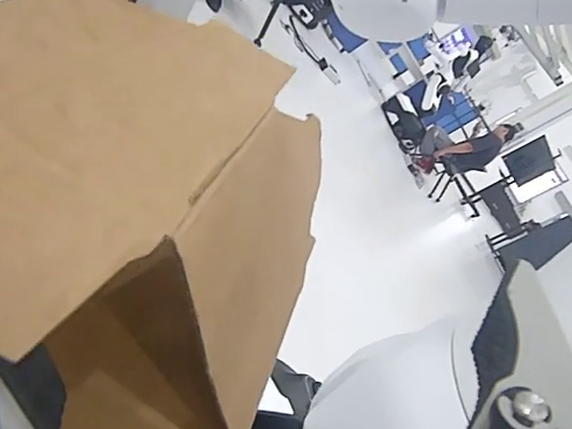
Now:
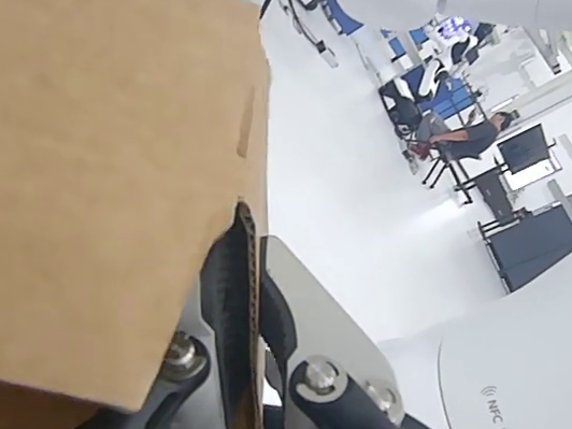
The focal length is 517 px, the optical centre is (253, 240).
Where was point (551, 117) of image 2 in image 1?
[554, 128]
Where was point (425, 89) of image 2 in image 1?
[427, 104]
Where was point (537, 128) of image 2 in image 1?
[541, 139]
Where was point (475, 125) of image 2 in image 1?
[479, 137]
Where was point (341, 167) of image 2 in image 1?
[346, 182]
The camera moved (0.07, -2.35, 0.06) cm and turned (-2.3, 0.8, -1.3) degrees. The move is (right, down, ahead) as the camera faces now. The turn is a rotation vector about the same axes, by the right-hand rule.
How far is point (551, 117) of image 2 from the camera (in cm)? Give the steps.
Match in image 1: (554, 128)
Lens distortion: small
With the camera's turn undone = (554, 128) rotated by (2.3, -0.8, 1.3) degrees = (550, 114)
Shift in y = 114 - 117 = -3 px, too small to triangulate
Depth: about 556.2 cm
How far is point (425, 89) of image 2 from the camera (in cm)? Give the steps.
Match in image 1: (427, 104)
Lens distortion: small
With the camera's turn undone = (427, 104) rotated by (2.3, -0.8, 1.3) degrees = (424, 86)
Shift in y = 86 - 89 = -3 px, too small to triangulate
Depth: about 523.9 cm
